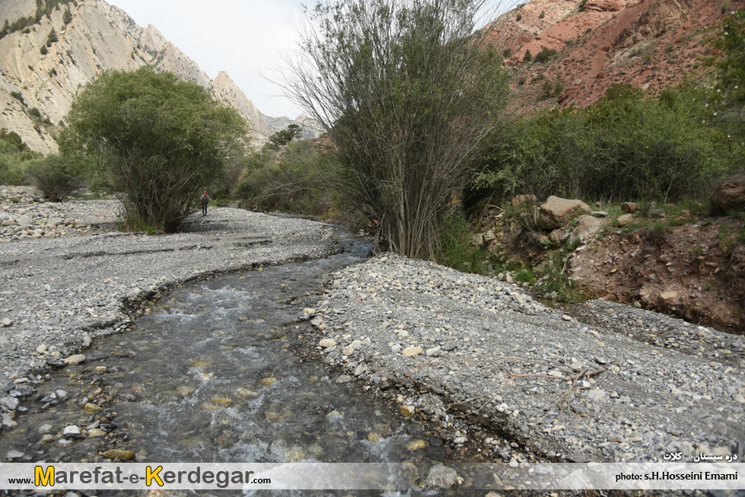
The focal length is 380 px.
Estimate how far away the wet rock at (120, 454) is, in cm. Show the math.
Endpoints: (103, 454), (135, 455)
Real size ≈ 23.2 cm
Apparent size = √((135 − 103)² + (455 − 454)²) = 32 px
Depth = focal length × real size / apparent size = 380 × 23.2 / 32 = 275.5 cm
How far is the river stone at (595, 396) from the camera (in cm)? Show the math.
Endpoints: (584, 395), (606, 395)
Real size ≈ 18.8 cm
Apparent size = 606 − 584 = 22 px
Depth = focal length × real size / apparent size = 380 × 18.8 / 22 = 324.7 cm
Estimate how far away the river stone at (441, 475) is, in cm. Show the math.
Endpoints: (427, 475), (456, 475)
Real size ≈ 20.4 cm
Apparent size = 456 − 427 = 29 px
Depth = focal length × real size / apparent size = 380 × 20.4 / 29 = 267.3 cm
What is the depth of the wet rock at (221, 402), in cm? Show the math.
Endpoints: (211, 399), (231, 403)
Real size ≈ 19.3 cm
Apparent size = √((231 − 211)² + (403 − 399)²) = 20 px
Depth = focal length × real size / apparent size = 380 × 19.3 / 20 = 366.7 cm
